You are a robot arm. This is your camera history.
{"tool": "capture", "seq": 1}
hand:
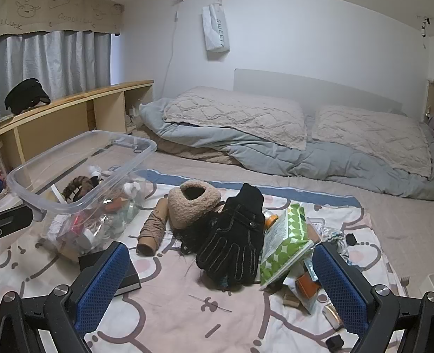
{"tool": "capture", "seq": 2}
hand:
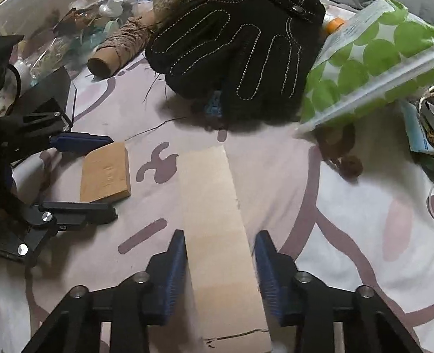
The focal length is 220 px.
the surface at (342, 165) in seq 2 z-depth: 136 mm.
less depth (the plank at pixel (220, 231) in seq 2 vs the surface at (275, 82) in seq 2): The plank at pixel (220, 231) in seq 2.
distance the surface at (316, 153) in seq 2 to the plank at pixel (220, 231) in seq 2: 93 mm.
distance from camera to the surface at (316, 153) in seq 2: 147 mm.
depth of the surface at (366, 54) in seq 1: 960 mm.
